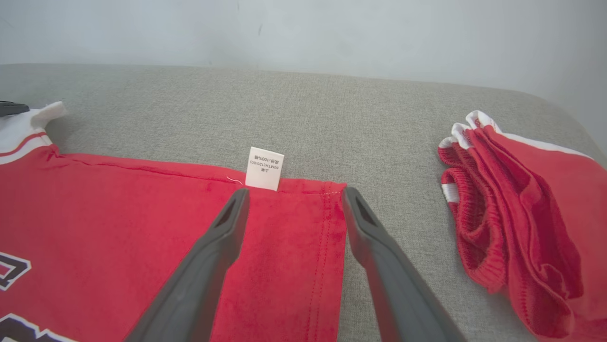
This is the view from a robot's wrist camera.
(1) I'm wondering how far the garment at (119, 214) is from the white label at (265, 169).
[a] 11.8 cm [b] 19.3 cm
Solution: [a] 11.8 cm
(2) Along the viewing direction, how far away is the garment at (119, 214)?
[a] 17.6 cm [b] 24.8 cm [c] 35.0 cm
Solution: [a] 17.6 cm
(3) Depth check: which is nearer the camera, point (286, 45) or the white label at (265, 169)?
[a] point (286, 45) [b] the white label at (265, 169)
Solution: [b] the white label at (265, 169)
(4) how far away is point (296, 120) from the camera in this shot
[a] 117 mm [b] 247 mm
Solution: [b] 247 mm
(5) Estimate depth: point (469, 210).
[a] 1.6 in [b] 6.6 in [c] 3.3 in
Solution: [b] 6.6 in
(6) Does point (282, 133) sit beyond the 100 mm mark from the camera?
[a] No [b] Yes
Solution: [b] Yes
